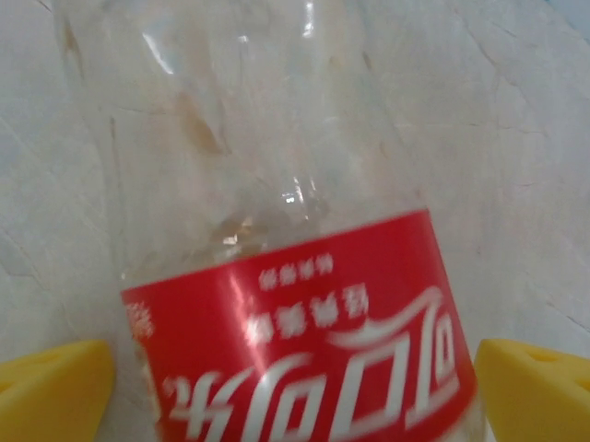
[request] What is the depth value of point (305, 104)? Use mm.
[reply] ~119 millimetres
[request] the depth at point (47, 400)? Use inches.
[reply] ~2.7 inches
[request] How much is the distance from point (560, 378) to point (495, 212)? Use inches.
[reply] ~2.8 inches
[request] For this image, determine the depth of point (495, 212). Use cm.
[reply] ~12.8 centimetres
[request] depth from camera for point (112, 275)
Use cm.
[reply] ~9.8 centimetres
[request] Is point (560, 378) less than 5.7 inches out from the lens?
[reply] yes
